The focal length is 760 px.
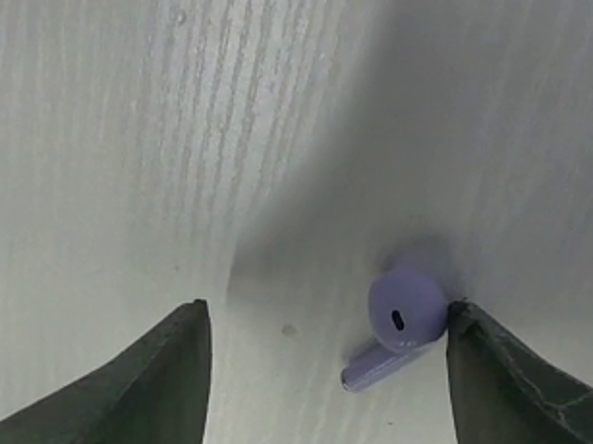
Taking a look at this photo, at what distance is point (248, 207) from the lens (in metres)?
0.150

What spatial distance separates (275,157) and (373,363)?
0.047 meters

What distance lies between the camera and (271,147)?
0.144 metres

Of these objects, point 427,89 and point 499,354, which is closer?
point 499,354

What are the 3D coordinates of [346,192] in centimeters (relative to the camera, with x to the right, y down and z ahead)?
(1.0, -0.6, 14.4)

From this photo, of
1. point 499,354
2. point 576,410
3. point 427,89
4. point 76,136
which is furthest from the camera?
point 76,136

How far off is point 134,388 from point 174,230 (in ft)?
0.204

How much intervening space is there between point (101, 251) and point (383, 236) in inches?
2.43

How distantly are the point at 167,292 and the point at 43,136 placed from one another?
41 millimetres

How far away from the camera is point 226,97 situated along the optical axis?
14.2 centimetres

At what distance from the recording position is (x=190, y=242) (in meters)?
0.158

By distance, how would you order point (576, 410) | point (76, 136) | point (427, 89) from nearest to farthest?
point (576, 410), point (427, 89), point (76, 136)

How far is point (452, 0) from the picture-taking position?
0.407 ft

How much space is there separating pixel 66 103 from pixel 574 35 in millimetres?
96

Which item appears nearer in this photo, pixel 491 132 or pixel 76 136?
pixel 491 132

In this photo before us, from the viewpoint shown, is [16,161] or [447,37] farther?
[16,161]

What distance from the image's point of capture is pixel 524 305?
0.473ft

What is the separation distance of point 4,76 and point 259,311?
70 mm

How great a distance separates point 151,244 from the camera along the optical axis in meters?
0.160

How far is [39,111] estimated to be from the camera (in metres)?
0.153

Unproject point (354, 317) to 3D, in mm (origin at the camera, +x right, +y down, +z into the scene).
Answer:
(12, 20, 155)

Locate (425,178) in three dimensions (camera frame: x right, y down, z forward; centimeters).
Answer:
(2.4, -0.8, 13.8)

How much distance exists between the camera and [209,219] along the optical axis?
0.154m
